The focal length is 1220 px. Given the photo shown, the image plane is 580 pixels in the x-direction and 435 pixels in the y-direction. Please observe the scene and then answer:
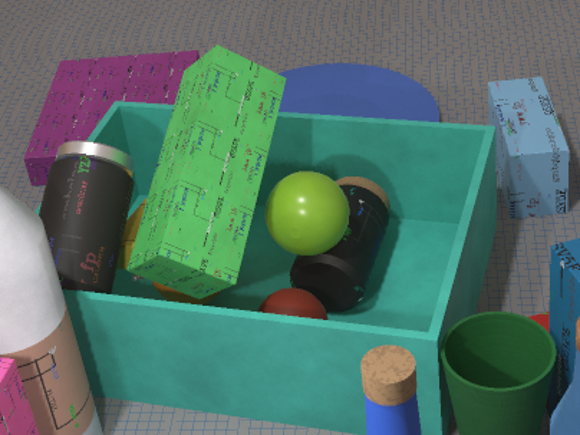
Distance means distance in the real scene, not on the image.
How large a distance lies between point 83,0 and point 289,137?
2.091 ft

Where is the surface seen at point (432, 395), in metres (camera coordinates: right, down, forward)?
(0.114, 0.142, 0.979)

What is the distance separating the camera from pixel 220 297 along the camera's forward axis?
118.8 centimetres

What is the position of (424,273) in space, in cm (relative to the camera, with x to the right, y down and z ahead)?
(13.0, 5.4, 118.4)

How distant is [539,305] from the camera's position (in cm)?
113.6

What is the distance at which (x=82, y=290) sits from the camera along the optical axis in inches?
40.77

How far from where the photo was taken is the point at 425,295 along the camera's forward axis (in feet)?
3.803

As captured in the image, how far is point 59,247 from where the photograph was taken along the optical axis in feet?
3.398

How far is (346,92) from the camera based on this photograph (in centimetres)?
145.8

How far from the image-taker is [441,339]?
0.960 metres

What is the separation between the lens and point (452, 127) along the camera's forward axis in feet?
3.840

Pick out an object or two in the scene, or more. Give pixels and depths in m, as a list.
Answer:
- jar [351, 254]: 1.119 m

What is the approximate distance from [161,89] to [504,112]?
1.385ft
